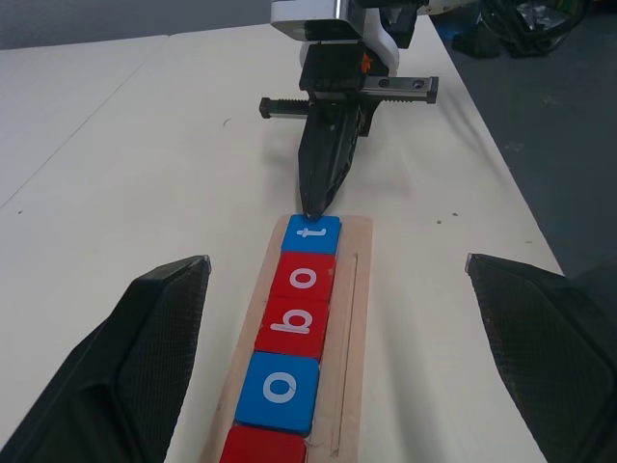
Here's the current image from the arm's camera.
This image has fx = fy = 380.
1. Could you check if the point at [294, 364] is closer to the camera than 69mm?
No.
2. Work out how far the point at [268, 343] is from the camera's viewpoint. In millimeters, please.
Around 175mm.
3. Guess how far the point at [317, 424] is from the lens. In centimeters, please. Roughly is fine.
Around 15cm.
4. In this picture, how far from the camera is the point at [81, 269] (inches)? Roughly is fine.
Around 9in.
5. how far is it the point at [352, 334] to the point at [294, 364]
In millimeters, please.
Around 32mm.
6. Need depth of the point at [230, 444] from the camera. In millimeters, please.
Around 146mm.
